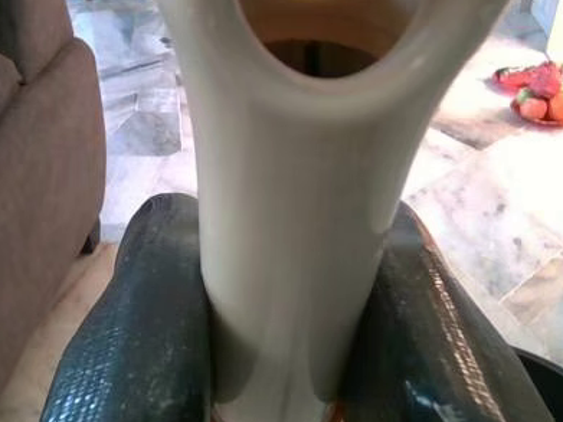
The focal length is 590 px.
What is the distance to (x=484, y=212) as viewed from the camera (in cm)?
129.8

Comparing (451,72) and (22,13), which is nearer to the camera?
(451,72)

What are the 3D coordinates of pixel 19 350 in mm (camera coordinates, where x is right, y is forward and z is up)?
(-390, 853, -208)

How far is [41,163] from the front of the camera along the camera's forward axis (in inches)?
33.13

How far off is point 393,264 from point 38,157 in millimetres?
849

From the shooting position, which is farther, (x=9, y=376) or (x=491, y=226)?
(x=491, y=226)

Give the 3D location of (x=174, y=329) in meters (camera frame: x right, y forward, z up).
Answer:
(-0.012, 0.065, -0.013)

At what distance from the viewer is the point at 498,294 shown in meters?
1.115

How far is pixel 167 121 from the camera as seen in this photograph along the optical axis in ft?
5.342

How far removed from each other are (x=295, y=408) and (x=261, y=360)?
0.013 metres

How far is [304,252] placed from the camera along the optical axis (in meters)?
0.062

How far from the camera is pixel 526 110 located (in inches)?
61.29

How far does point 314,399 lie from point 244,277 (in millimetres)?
26

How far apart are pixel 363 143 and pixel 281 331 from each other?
0.078 feet

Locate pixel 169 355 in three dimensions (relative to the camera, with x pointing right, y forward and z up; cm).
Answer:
(-1.2, 6.2, -1.5)

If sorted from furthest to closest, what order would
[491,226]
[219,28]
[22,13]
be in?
[491,226] → [22,13] → [219,28]

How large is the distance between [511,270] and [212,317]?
1.179 m

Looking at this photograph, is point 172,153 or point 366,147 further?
point 172,153

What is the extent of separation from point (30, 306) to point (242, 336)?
887 millimetres

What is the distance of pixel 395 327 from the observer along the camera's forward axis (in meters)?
0.067

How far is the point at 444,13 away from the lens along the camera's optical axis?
66 millimetres

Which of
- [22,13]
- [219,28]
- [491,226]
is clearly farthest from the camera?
[491,226]

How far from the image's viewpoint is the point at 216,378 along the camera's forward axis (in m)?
0.080
